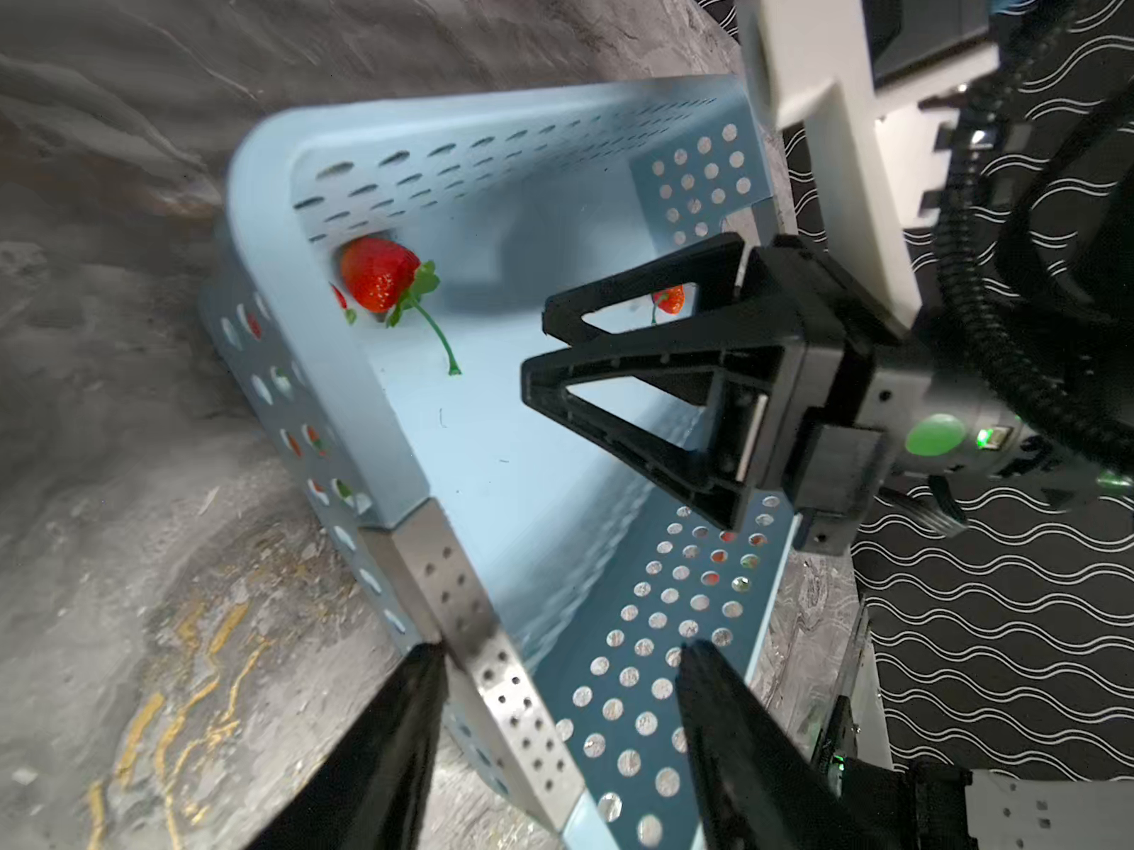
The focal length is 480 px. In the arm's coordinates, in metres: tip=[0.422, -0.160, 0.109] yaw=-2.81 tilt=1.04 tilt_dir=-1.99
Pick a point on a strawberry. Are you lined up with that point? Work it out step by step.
Strawberry: at (387, 278)
Where the gripper would land if lowered vertically: (526, 661)
Error right in the image ≈ -0.004 m
Error up in the image ≈ 0.104 m
Image right, in the arm's axes = (cos(yaw), sin(yaw)) = (cos(-2.81), sin(-2.81)) = (-0.946, -0.326)
Image up, in the arm's axes = (-sin(yaw), cos(yaw)) = (0.326, -0.946)
Move = error right × image right + error up × image up = -0.004 × (-0.946, -0.326) + 0.104 × (0.326, -0.946) = (0.038, -0.097) m
Goal = tip + move = (0.422, -0.160) + (0.038, -0.097) = (0.460, -0.257) m
Length of the move = √(0.038² + (-0.097)²) = 0.104 m
Lined up (within 0.02 m)? 0.104 ≥ 0.02, so no
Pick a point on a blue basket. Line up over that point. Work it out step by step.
Blue basket: at (618, 190)
Where the gripper would land if lowered vertically: (526, 661)
Error right in the image ≈ 0.148 m
Error up in the image ≈ 0.221 m
Image right, in the arm's axes = (cos(yaw), sin(yaw)) = (cos(-2.81), sin(-2.81)) = (-0.946, -0.326)
Image up, in the arm's axes = (-sin(yaw), cos(yaw)) = (0.326, -0.946)
Move = error right × image right + error up × image up = 0.148 × (-0.946, -0.326) + 0.221 × (0.326, -0.946) = (-0.068, -0.257) m
Goal = tip + move = (0.422, -0.160) + (-0.068, -0.257) = (0.354, -0.417) m
Length of the move = √((-0.068)² + (-0.257)²) = 0.266 m
Already lined up (within 0.02 m)? 0.266 ≥ 0.02, so no
